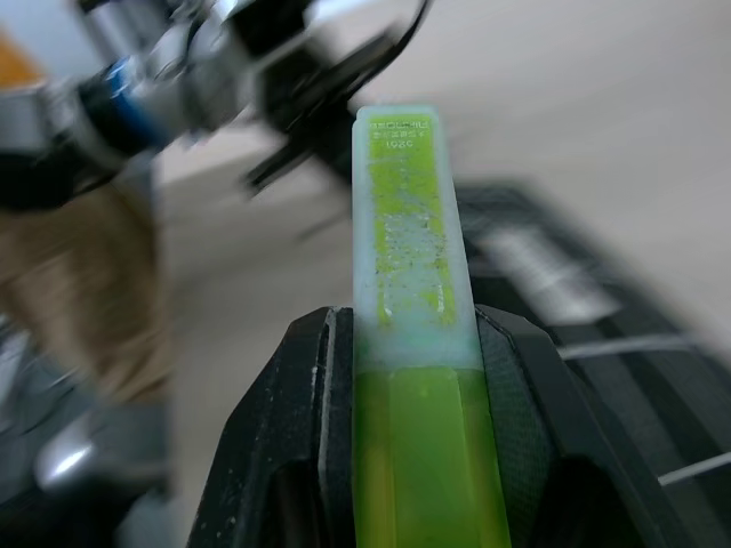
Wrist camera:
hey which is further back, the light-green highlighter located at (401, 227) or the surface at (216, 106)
the surface at (216, 106)
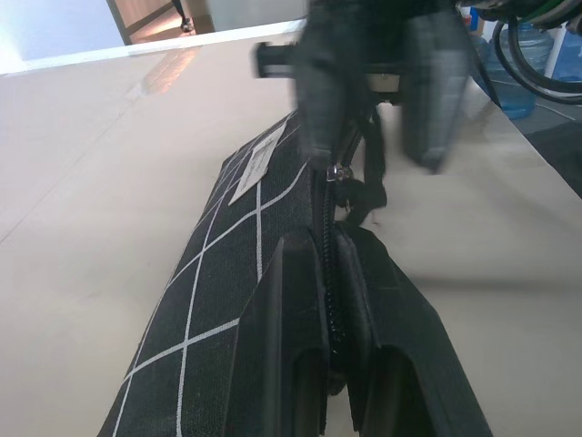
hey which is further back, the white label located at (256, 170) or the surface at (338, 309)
the white label located at (256, 170)
